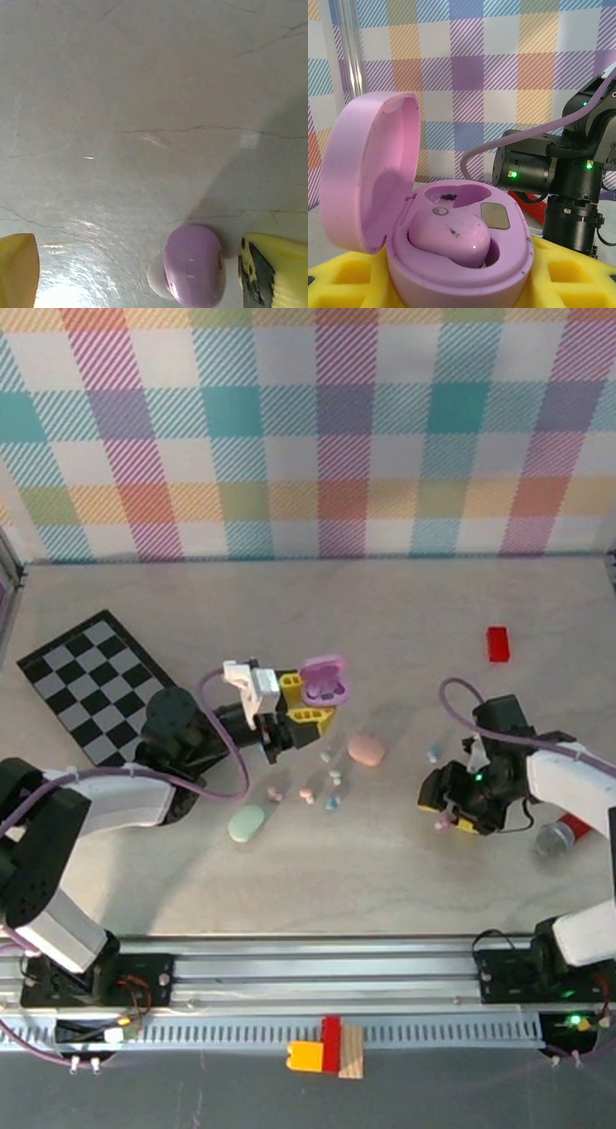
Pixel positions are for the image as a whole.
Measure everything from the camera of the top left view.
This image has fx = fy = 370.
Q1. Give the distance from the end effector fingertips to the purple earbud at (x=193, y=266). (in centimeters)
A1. 1.4

